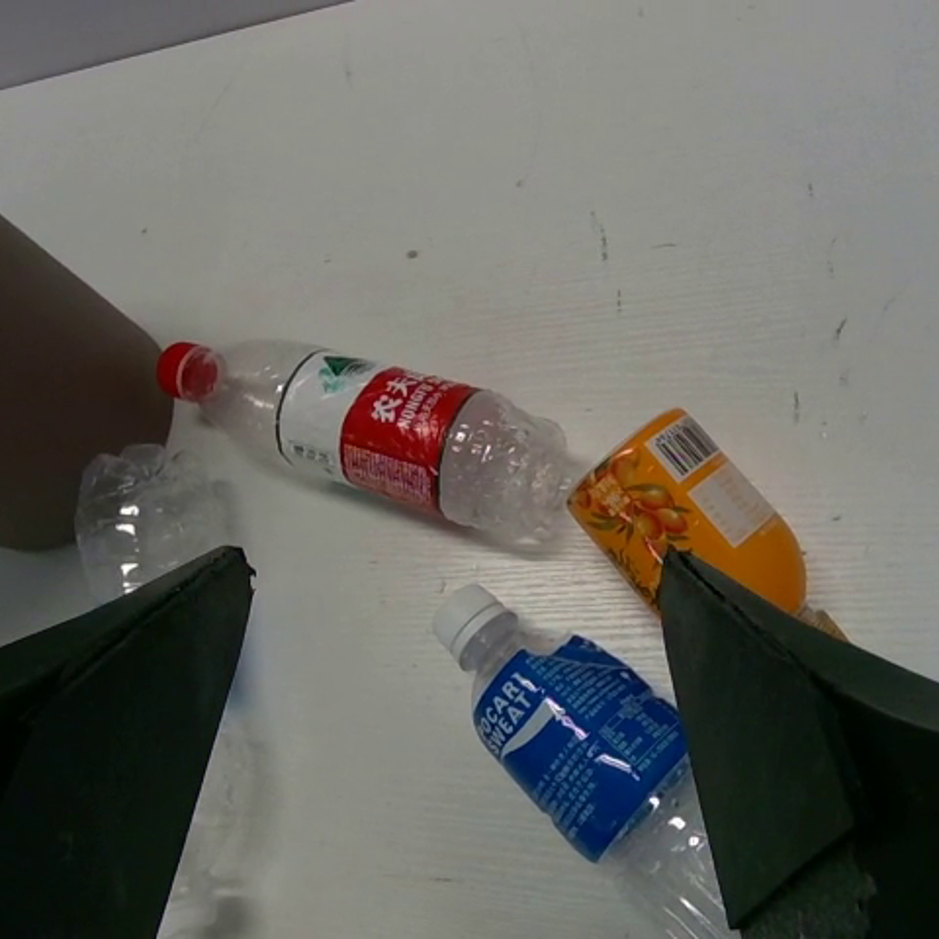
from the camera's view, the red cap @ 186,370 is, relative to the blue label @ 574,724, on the left.
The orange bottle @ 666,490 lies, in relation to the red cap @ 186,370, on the right side of it in the image.
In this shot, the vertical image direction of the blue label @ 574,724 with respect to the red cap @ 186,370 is down.
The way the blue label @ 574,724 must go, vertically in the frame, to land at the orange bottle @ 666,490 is up.
